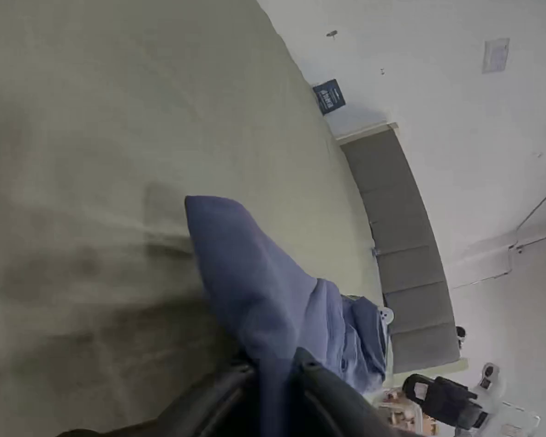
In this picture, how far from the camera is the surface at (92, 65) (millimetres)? Somewhere near 95 millimetres.
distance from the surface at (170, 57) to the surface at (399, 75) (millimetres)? That's roughly 1209 millimetres.
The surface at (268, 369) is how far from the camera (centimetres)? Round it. Looks like 8 centimetres.
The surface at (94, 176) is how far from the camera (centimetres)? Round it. Somewhere near 9 centimetres.
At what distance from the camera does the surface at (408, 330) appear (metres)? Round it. About 0.86 metres from the camera.
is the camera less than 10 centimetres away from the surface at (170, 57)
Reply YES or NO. NO
